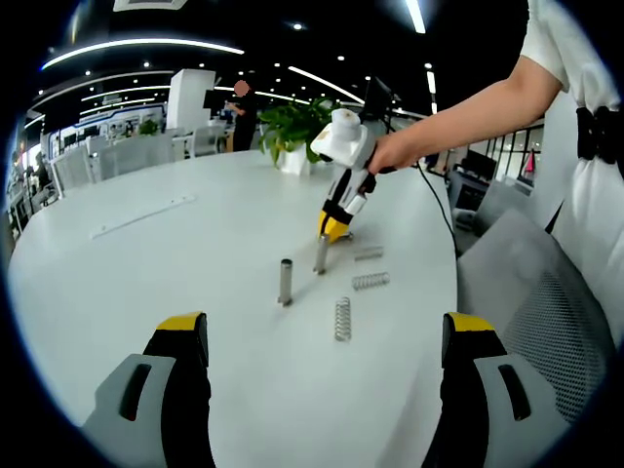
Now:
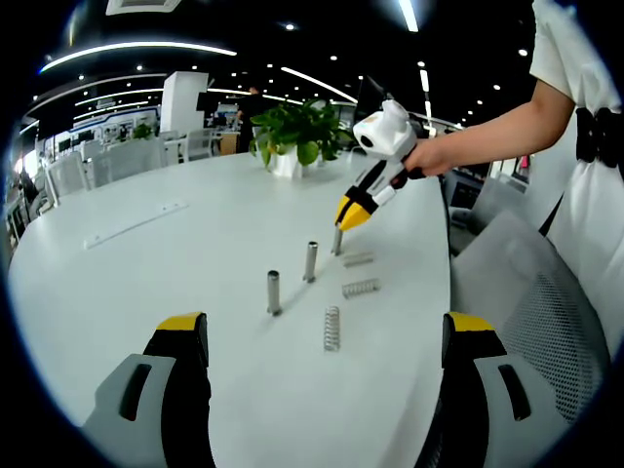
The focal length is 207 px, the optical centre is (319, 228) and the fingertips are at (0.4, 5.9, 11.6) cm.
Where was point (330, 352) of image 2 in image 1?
[341, 342]
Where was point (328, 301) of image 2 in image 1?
[338, 292]
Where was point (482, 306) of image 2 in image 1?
[486, 304]
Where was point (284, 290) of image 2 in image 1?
[295, 280]
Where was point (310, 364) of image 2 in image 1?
[319, 355]
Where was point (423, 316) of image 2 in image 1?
[431, 310]
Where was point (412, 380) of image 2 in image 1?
[414, 374]
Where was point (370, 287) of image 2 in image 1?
[379, 280]
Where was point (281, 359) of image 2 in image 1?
[291, 349]
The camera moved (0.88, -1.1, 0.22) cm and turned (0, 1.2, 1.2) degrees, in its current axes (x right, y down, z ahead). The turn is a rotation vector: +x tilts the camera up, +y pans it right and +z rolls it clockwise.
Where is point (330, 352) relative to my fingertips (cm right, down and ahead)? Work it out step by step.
Same point in image 1: (341, 342)
Lens distortion: too large to triangulate
Estimated depth ~ 18.0 cm
Right of the camera ~ 1.1 cm
Down from the camera ~ 12.5 cm
Offset = (right, down, depth) - fingertips = (1.1, 12.5, 18.0) - (0.4, 5.9, 11.6) = (0.7, 6.6, 6.4) cm
Between the fingers? no
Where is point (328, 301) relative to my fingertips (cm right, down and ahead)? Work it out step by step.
Same point in image 1: (338, 292)
Lens distortion: small
Corrected for the turn = (338, 292) rotated by (0, -1.2, -1.2) degrees = (335, 292)
Shift in y = 292 - 301 = -9 px, too small to triangulate
Estimated depth ~ 24.5 cm
Right of the camera ~ 1.0 cm
Down from the camera ~ 9.2 cm
Offset = (right, down, depth) - fingertips = (1.0, 9.2, 24.5) - (0.4, 5.9, 11.6) = (0.6, 3.3, 12.9) cm
Between the fingers? no
